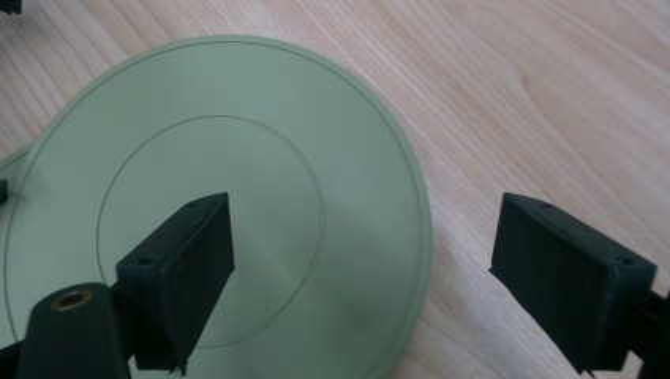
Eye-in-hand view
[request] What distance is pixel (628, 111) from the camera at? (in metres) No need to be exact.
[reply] 0.14
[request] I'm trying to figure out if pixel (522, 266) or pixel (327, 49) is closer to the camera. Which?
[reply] pixel (522, 266)
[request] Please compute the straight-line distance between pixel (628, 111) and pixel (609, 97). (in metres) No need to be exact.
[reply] 0.01
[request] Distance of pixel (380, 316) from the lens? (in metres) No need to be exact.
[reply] 0.12
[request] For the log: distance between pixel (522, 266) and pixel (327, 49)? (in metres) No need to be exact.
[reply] 0.12
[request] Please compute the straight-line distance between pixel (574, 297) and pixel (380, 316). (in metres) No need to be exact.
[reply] 0.06
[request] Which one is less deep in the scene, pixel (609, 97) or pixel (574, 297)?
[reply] pixel (574, 297)
